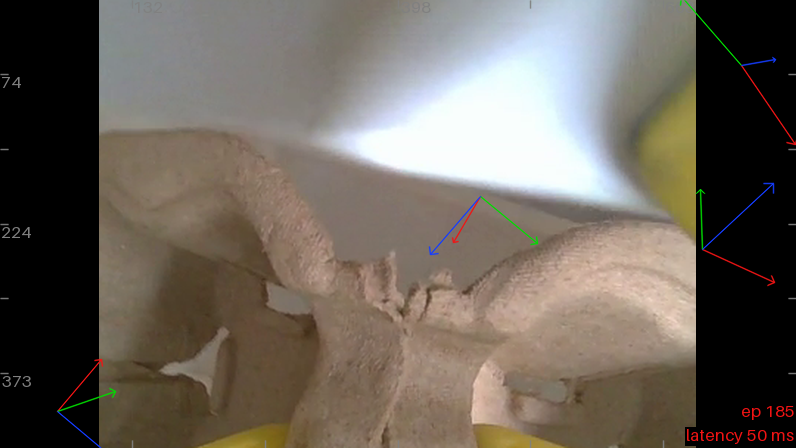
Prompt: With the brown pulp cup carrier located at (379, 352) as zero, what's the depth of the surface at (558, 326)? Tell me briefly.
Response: It's 2.2 cm deeper.

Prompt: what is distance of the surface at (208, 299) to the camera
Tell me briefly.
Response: Maybe 12.1 cm.

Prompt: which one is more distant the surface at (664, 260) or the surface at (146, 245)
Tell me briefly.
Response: the surface at (146, 245)

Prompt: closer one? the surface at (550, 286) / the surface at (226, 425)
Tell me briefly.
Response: That's the surface at (550, 286).

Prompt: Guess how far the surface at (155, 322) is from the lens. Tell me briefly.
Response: About 11.7 cm from the camera.

